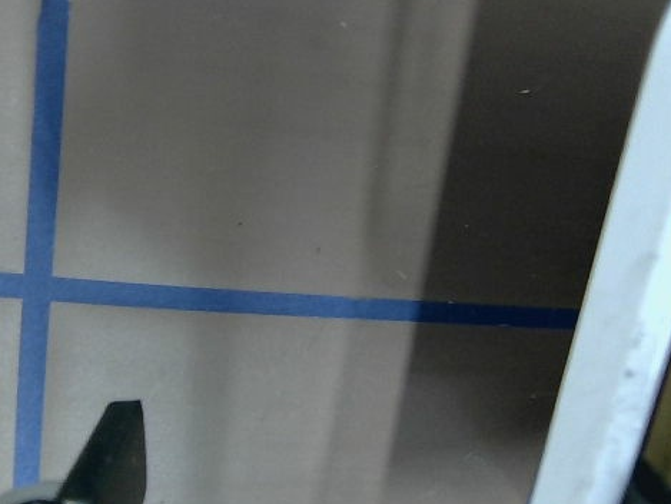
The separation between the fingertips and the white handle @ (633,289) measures 2.7 in.
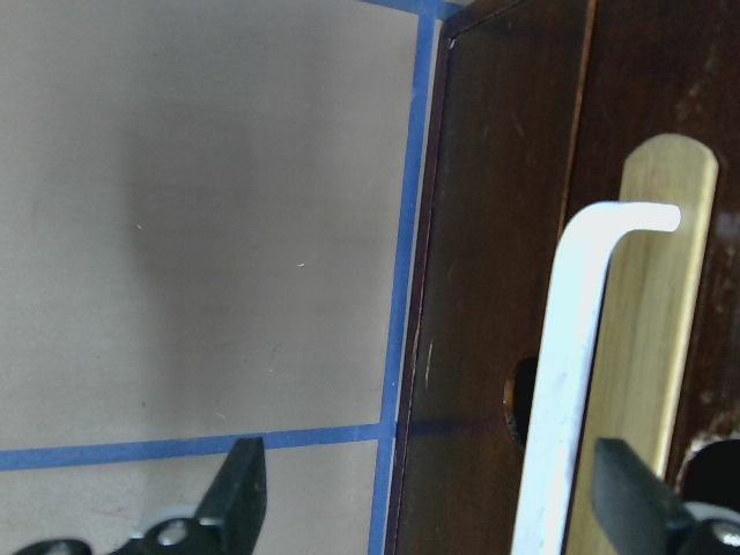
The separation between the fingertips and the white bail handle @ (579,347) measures 2.0 in.
